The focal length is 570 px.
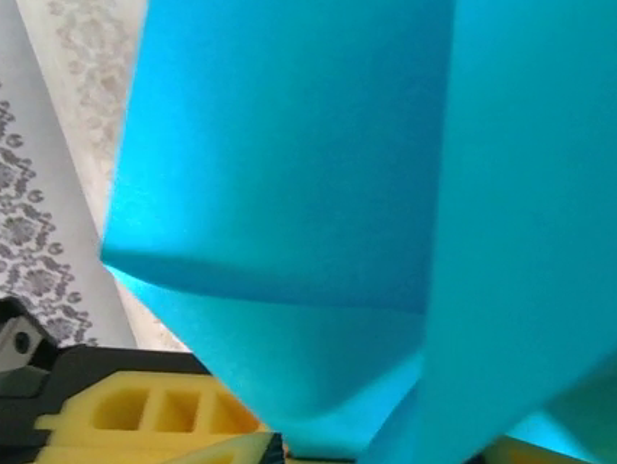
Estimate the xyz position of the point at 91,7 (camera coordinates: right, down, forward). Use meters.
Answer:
(-0.108, -0.112, 0.300)

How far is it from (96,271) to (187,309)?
62.4 cm

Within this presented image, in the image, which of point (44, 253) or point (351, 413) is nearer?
point (351, 413)

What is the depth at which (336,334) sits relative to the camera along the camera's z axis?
81mm

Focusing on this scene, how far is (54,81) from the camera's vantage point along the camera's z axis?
52.1 cm

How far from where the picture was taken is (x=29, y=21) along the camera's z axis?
0.525 meters

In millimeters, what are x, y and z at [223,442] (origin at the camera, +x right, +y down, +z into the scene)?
(-12, 31, 85)

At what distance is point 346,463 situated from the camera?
109 mm

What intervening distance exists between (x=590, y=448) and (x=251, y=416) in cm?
7.2

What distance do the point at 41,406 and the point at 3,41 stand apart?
0.577 meters

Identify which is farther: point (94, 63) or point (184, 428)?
point (94, 63)

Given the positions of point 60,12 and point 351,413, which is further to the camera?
point 60,12

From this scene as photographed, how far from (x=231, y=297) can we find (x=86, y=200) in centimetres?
61.7

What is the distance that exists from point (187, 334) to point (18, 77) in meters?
0.611

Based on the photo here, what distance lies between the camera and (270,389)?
91mm

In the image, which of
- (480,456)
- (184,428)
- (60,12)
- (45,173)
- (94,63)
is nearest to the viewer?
(480,456)

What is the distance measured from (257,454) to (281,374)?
0.012 metres

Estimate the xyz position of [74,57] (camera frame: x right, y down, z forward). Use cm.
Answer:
(-15.1, -11.3, 38.9)

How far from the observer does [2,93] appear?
1.976 feet

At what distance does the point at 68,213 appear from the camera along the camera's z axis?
0.645 meters

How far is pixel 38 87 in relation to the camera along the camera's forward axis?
2.018 feet

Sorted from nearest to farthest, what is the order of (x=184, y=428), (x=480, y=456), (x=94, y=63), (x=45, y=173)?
(x=480, y=456) → (x=184, y=428) → (x=94, y=63) → (x=45, y=173)

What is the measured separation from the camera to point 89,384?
128mm
